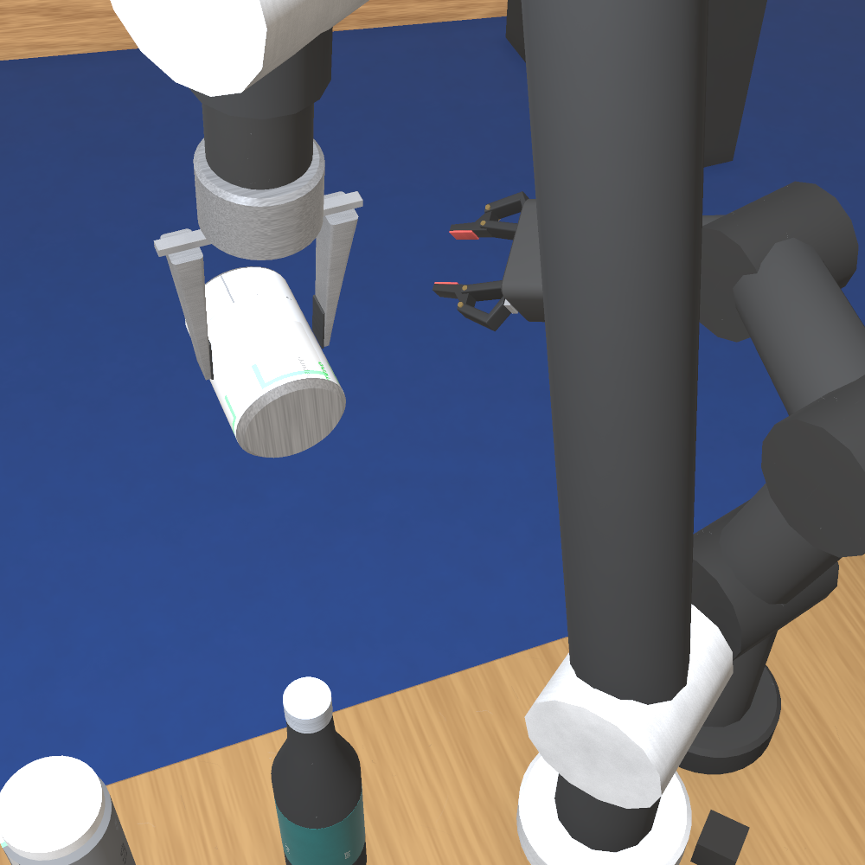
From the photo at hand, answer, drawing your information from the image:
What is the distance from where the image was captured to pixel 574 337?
60.8 centimetres

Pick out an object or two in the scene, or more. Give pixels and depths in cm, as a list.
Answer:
- jar [60,816]: 82.6 cm
- can [268,365]: 79.5 cm

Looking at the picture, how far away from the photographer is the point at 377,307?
247.9 centimetres

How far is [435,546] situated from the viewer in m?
2.09

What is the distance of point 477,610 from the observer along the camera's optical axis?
2.00 metres

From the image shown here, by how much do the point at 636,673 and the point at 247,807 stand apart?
374 mm

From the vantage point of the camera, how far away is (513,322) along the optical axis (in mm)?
2454

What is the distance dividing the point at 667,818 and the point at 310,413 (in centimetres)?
41.2

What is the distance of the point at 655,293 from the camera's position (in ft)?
1.91

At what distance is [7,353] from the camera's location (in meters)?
2.38

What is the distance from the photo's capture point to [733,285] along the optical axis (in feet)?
2.95

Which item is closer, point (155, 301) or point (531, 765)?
point (531, 765)

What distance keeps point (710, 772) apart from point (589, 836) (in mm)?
136

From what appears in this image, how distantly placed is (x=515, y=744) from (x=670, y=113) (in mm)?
633

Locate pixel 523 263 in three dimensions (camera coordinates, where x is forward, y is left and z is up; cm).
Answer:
(100.4, -7.1, 13.2)

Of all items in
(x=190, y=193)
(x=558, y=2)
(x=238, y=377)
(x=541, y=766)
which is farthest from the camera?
(x=190, y=193)

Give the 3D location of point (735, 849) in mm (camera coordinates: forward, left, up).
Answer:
(939, -221, -305)

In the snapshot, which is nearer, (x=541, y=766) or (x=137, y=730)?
(x=541, y=766)
